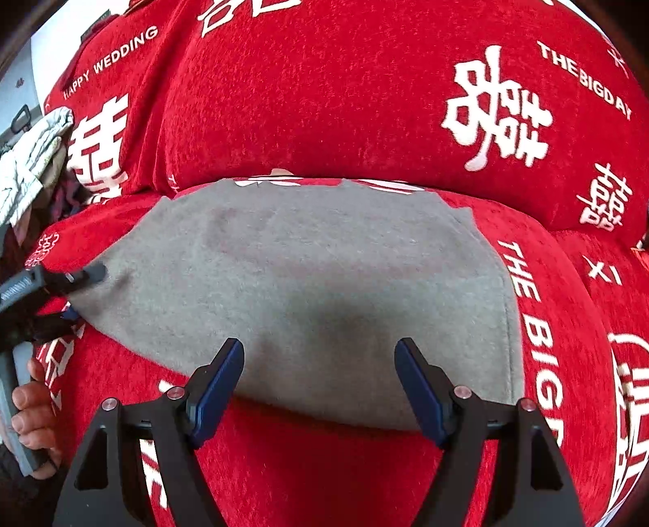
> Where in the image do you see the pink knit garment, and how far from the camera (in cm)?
no pink knit garment in view
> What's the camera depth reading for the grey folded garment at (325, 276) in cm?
19.8 cm
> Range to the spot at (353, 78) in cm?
26.5 cm
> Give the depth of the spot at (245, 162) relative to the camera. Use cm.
37.8 cm
